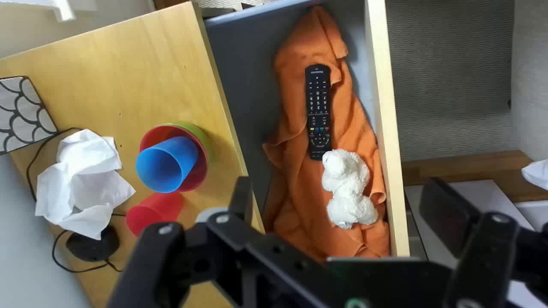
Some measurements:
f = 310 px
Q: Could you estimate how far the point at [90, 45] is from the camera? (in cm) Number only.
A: 52.4
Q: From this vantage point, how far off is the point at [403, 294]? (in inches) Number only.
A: 3.2
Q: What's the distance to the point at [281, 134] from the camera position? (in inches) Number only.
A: 27.7
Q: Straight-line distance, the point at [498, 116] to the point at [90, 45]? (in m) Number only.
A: 1.272
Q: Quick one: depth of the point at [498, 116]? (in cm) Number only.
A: 113.6
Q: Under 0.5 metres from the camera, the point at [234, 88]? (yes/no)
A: no
